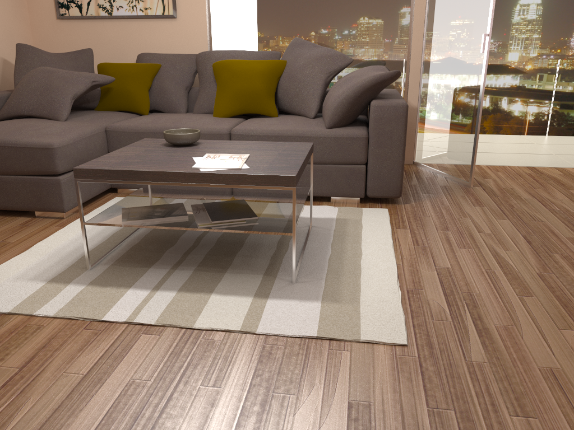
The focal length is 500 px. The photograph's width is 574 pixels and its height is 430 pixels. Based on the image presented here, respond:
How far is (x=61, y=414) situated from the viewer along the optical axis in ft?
5.27

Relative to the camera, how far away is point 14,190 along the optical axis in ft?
11.1

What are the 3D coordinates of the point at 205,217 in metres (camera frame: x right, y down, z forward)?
(-0.43, 0.01, 2.59)

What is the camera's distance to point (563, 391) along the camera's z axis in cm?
171

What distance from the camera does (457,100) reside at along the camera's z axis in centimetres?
427

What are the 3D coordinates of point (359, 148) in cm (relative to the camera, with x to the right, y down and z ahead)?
(53, -49, 360)

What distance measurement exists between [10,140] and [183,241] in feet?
4.61

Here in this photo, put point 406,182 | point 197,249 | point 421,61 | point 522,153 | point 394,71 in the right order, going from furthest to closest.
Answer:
point 522,153 → point 421,61 → point 406,182 → point 394,71 → point 197,249

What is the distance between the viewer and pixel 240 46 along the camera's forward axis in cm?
495

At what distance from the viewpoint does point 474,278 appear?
254 centimetres

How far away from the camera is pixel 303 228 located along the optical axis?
3.22m

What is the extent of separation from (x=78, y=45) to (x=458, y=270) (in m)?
4.47

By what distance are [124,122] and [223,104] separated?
2.66ft

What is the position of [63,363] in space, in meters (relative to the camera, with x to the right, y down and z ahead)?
(-0.84, 0.56, 1.86)

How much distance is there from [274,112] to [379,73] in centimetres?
98

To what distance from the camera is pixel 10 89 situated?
4570mm

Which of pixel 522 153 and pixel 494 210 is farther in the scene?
pixel 522 153

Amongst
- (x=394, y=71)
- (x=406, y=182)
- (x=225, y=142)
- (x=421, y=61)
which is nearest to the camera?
(x=225, y=142)

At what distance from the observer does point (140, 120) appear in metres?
4.02

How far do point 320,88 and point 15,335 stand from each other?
2806mm

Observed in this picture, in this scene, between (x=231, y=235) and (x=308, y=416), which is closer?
(x=308, y=416)

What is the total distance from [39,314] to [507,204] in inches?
126

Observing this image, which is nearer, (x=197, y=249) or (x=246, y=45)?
(x=197, y=249)
